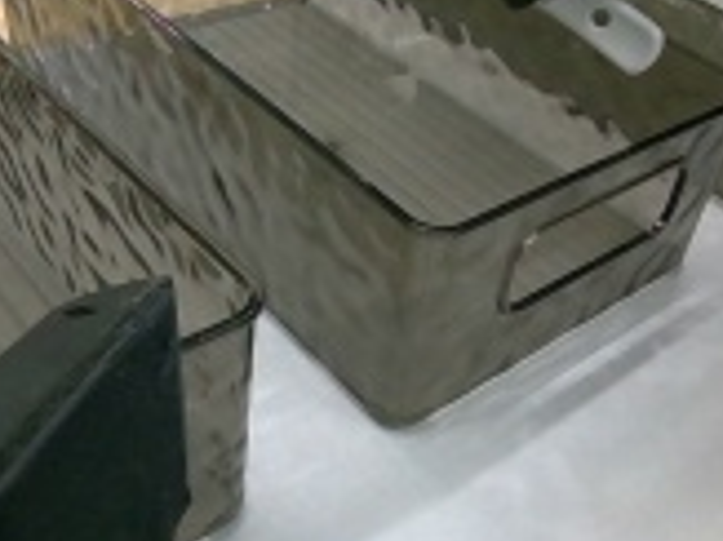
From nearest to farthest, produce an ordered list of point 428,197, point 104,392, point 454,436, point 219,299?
point 104,392, point 219,299, point 454,436, point 428,197

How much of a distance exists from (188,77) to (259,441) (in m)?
0.113

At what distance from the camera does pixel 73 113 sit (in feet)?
0.866

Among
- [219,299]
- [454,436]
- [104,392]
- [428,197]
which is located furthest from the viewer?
[428,197]

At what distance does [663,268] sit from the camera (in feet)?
1.133

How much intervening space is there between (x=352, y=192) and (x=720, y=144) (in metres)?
0.138

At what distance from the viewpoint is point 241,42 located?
453mm

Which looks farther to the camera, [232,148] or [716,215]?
[716,215]

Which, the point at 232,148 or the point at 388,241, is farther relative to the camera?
the point at 232,148

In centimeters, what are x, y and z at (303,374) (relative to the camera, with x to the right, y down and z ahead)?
(-1.7, 3.2, 29.9)

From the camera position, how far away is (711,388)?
0.309 meters

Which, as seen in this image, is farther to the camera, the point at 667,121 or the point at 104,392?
the point at 667,121

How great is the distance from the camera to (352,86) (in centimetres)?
43.3

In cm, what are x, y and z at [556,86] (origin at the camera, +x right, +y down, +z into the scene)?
(8.0, -7.5, 38.4)

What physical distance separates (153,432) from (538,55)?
32.6 centimetres

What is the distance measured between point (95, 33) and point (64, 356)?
0.943ft

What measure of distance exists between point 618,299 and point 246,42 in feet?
0.720

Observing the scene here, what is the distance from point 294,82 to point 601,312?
0.587ft

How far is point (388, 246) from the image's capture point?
248mm

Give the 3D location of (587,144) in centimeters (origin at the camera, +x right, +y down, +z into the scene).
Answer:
(9.2, -5.1, 38.1)

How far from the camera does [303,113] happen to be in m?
0.410

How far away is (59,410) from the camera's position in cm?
7.5

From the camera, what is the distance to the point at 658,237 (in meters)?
0.322
